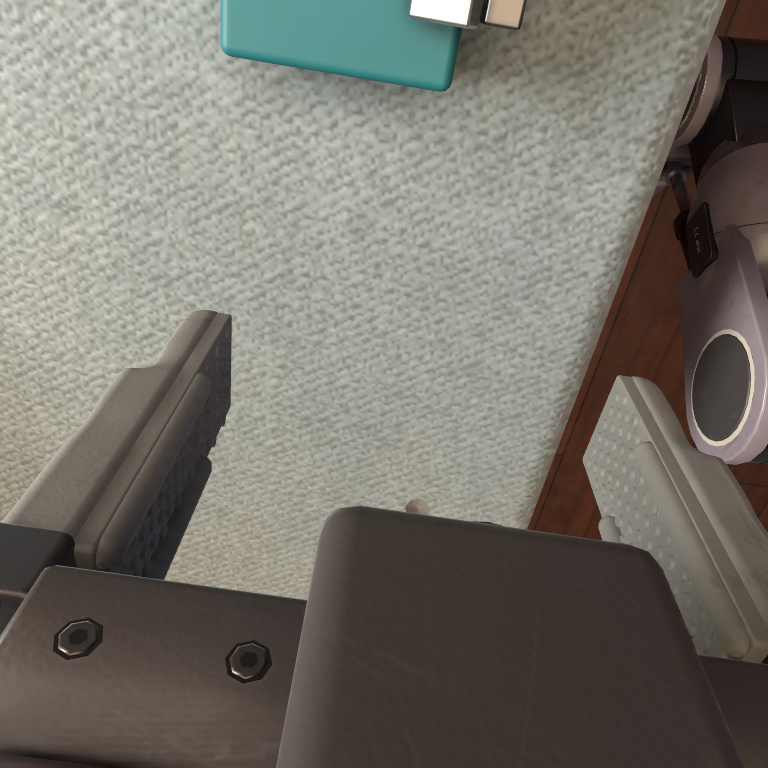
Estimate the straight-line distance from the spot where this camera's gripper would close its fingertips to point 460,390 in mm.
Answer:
304

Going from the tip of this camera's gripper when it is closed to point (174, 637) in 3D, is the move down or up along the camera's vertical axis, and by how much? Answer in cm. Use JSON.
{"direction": "down", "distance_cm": 2.5}

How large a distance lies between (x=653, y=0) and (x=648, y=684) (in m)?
0.38

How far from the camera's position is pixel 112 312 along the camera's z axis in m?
0.44

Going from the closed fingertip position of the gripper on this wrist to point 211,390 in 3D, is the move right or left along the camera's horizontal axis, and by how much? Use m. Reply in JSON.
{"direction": "left", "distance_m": 0.048}

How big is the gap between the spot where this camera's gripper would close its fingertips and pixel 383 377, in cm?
29.8

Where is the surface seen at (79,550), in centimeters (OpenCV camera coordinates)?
(-4.3, 2.3, 8.6)

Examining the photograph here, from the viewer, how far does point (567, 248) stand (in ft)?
1.30

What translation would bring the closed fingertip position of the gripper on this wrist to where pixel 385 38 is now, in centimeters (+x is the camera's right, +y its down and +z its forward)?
(-0.8, -15.8, 12.1)

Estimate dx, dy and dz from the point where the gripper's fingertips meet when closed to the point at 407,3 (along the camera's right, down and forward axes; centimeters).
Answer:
(0.2, -16.9, 11.3)

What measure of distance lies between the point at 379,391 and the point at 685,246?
443 mm

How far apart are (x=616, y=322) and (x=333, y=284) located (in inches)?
39.10

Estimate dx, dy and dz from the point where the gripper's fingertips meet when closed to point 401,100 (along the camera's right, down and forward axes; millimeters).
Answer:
(2, -166, 198)

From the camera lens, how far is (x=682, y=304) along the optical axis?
0.60m

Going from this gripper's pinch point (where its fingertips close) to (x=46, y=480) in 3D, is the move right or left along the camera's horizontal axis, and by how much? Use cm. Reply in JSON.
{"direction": "left", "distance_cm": 6.0}

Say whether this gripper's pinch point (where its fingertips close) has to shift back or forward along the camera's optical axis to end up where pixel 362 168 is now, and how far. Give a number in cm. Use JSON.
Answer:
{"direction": "forward", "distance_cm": 22.0}

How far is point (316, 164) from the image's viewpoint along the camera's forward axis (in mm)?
378

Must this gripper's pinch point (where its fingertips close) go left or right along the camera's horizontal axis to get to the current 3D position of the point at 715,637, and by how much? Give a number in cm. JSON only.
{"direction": "right", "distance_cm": 4.5}

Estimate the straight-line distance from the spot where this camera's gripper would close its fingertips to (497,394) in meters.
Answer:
0.31

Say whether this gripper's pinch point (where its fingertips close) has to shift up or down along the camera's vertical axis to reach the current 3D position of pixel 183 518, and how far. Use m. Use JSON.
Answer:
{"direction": "down", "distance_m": 0.025}
